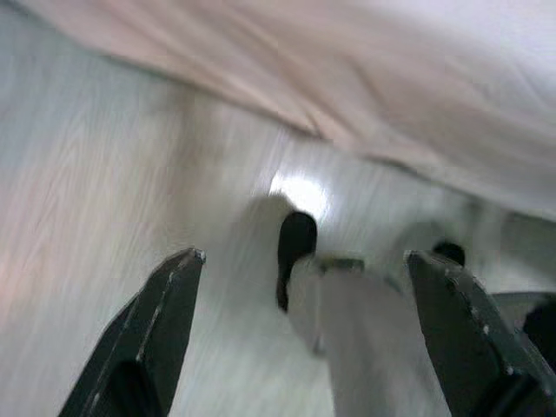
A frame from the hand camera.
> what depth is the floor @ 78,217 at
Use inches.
Approximately 24.8 inches.
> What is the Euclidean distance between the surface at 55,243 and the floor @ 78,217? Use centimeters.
Around 6.5 centimeters.
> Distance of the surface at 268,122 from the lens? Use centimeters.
The surface at 268,122 sits about 62.0 centimeters away.
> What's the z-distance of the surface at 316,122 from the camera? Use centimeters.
Roughly 37.9 centimeters.
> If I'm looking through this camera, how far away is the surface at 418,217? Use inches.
25.5 inches, roughly.
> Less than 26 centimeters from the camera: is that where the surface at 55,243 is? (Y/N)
N
